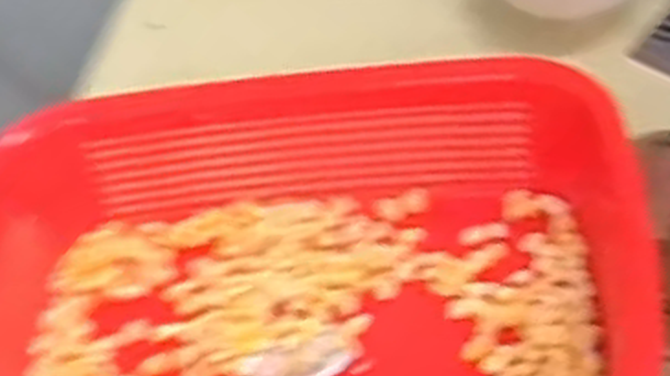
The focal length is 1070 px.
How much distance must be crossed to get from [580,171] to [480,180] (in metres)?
0.06

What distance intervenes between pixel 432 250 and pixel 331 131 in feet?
0.28

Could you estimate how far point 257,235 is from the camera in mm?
598

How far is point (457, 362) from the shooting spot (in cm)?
51.0

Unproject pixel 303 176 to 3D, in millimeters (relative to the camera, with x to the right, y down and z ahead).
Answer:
(-17, -6, 603)

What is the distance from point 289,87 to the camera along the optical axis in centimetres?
57.1

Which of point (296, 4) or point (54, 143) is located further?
point (296, 4)

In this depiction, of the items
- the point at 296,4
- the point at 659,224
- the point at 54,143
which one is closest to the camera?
the point at 659,224

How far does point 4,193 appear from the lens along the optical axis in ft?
1.83

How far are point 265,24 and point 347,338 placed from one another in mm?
321

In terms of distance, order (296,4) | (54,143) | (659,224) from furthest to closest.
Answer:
(296,4) > (54,143) > (659,224)

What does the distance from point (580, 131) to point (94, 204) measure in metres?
0.27

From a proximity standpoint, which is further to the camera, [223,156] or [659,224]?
[223,156]

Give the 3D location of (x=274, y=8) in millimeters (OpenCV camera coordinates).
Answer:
(-41, -126, 774)

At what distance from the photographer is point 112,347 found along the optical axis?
56.0 centimetres

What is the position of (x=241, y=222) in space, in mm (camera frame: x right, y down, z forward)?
(-51, 20, 605)

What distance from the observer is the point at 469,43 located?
73.3 cm

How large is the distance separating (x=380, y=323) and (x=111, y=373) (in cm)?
13.8

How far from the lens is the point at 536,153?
1.877ft

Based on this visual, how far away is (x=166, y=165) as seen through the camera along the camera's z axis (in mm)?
605

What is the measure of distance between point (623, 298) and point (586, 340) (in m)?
0.03

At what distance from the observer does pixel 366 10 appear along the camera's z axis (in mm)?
743

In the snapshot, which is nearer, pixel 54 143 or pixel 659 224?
pixel 659 224
